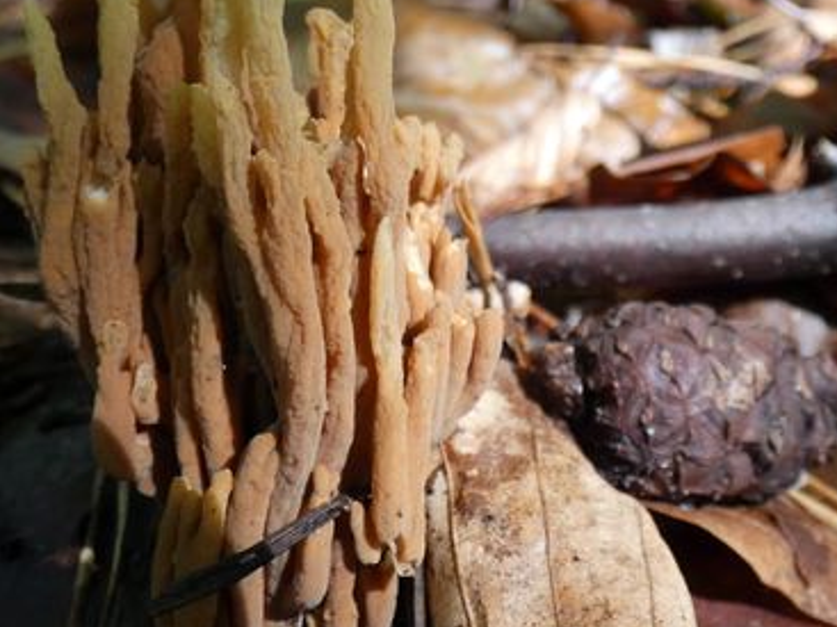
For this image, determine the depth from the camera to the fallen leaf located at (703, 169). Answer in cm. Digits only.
20.5
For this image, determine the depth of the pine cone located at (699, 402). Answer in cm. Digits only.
15.8
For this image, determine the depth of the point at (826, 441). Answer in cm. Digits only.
16.8
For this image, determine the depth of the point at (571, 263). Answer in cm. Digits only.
18.3
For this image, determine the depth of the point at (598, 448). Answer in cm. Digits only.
15.8
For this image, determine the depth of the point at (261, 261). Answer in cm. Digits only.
13.2
